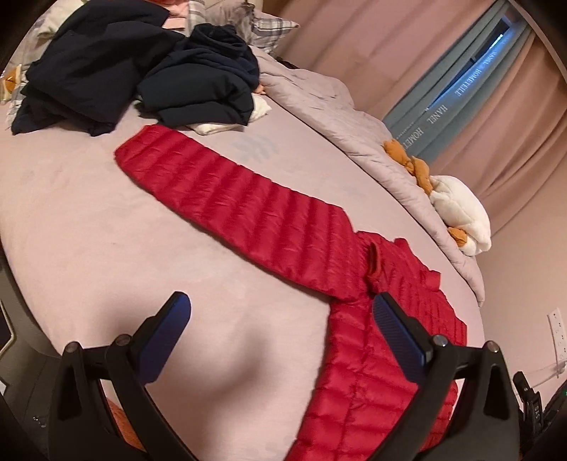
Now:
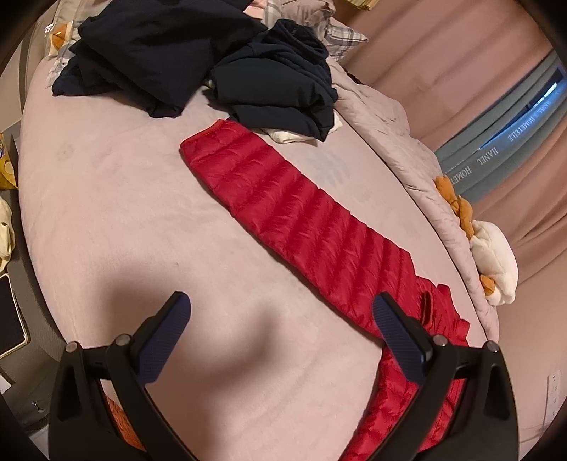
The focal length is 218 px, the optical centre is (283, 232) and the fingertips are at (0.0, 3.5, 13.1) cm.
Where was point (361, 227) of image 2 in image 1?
[283, 190]
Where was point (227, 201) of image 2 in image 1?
[150, 188]
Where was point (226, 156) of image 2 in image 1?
[150, 153]
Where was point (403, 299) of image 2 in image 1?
[337, 250]
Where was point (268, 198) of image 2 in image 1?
[186, 179]
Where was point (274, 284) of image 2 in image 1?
[197, 250]
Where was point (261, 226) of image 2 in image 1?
[180, 202]
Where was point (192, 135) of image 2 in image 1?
[123, 143]
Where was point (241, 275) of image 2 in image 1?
[166, 245]
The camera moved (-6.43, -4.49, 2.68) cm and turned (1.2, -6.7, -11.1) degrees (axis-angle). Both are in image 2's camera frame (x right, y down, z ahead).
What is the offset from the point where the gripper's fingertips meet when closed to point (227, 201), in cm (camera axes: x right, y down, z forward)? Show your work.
Match in image 1: (150, 188)
Lens distortion: too large to triangulate
Depth ≈ 22.3 cm
Right of the camera ≈ -6.0 cm
Down from the camera ≈ -3.3 cm
Offset = (right, down, depth) − fingertips = (-6.0, -3.3, 22.3) − (0.0, 3.5, 13.1) = (-6.0, -6.8, 9.2) cm
Is that point where the fingertips would close? no
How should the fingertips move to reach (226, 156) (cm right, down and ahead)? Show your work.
Match in image 1: (150, 153)
Lens distortion: too large to triangulate
Depth ≈ 23.7 cm
Right of the camera ≈ -6.6 cm
Down from the camera ≈ -8.8 cm
Offset = (right, down, depth) − fingertips = (-6.6, -8.8, 23.7) − (0.0, 3.5, 13.1) = (-6.6, -12.3, 10.6) cm
Is that point where the fingertips would close? no
